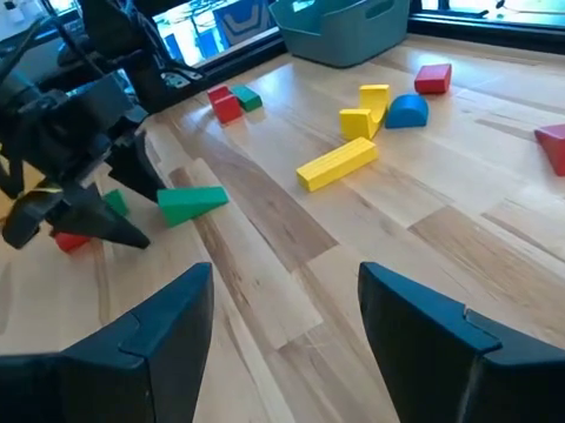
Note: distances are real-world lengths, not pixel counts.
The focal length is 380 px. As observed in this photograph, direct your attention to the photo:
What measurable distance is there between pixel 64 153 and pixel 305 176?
0.199m

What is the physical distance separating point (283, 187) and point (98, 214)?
0.162m

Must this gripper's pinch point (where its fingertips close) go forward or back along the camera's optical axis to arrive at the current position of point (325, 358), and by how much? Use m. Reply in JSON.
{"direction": "forward", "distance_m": 0.110}

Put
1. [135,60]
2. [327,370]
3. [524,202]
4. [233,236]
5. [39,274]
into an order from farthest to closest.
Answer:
[135,60]
[39,274]
[233,236]
[524,202]
[327,370]

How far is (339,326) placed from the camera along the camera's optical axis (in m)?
0.234

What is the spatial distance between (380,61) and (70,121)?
400 mm

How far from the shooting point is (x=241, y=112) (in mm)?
511

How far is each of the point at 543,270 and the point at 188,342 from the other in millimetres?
226

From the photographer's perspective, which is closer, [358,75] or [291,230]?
[291,230]

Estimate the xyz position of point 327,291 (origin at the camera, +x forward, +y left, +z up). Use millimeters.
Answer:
(255, -29, -53)

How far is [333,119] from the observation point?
17.21 inches

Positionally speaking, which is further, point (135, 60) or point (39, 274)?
point (135, 60)

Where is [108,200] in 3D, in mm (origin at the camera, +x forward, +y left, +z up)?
(393, 183, 12)

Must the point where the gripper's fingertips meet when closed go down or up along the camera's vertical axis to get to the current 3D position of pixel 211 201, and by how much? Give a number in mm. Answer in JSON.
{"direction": "up", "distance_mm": 28}

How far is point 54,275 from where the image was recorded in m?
0.346

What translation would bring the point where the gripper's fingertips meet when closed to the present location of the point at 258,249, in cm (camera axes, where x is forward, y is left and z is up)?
(19.4, 2.2, -1.1)

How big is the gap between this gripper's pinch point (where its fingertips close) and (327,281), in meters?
0.158

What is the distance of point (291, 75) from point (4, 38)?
2.650 metres

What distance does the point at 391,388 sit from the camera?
89mm

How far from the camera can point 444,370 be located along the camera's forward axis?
0.069 metres

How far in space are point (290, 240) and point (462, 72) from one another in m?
0.296

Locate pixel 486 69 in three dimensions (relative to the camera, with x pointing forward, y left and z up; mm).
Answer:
(430, -219, 153)

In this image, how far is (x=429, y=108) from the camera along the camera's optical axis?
0.388 metres

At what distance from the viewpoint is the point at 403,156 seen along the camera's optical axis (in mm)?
348

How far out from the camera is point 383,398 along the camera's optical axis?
0.196 meters

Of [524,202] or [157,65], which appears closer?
[524,202]

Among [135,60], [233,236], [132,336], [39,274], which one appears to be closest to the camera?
[132,336]
